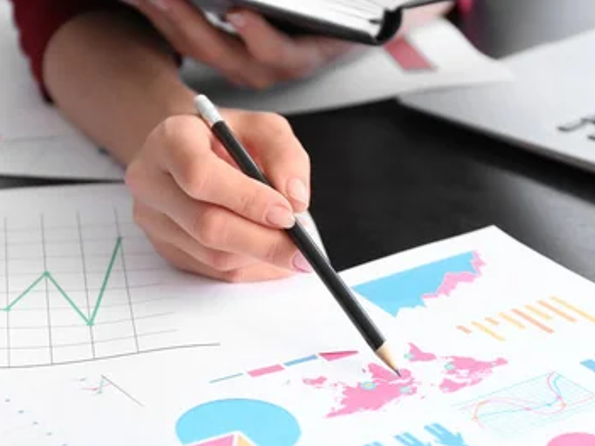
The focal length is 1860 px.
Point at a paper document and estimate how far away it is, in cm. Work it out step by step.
Location: (367, 73)
Endpoints: (197, 90), (499, 63)
Apparent size = sqrt((499 - 197)**2 + (90 - 63)**2) = 303 px
Physical size ~ 17.3 cm
Depth = focal length * physical size / apparent size = 1860 * 17.3 / 303 = 106.2 cm
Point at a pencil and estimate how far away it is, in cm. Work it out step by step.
Location: (304, 241)
Endpoints: (199, 95), (399, 373)
Apparent size = sqrt((399 - 199)**2 + (373 - 95)**2) = 342 px
Physical size ~ 14.4 cm
Depth = focal length * physical size / apparent size = 1860 * 14.4 / 342 = 78.3 cm
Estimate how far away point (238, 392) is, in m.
0.740
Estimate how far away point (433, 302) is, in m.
0.801
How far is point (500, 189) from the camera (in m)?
0.913
